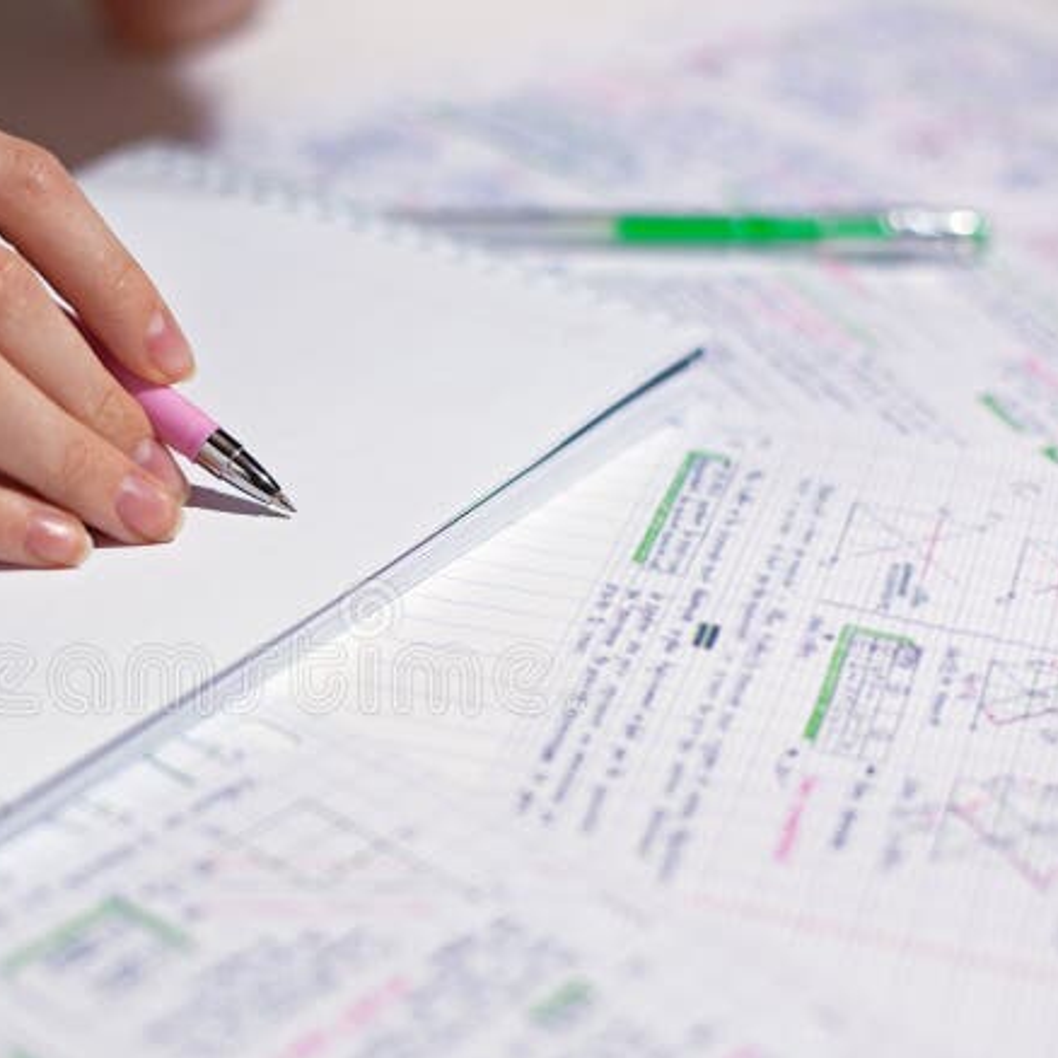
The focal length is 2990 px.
Give me the direct distance from the pen @ (143,392) to the green pen @ (718,230). Report lengths in meters. Return JSON. Answer: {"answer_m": 0.184}
How big is the green pen @ (718,230) along its longest side? Report lengths in meters. Return JSON. Answer: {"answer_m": 0.134}
Which of these two is further from the camera: the pen @ (143,392), the green pen @ (718,230)? Return JSON. Answer: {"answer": "green pen"}
